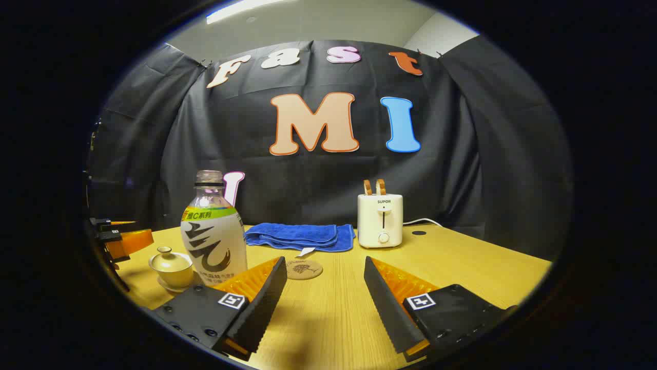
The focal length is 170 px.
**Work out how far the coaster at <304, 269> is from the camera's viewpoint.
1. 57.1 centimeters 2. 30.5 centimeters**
2

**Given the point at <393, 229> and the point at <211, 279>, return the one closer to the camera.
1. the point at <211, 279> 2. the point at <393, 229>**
1

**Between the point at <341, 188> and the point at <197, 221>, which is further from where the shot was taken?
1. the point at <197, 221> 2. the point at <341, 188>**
2

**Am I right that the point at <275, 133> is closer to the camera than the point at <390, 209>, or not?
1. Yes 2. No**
2

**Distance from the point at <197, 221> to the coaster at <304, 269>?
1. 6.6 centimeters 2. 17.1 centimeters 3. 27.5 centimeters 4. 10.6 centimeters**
3

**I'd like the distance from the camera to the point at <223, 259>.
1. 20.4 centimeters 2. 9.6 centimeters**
2

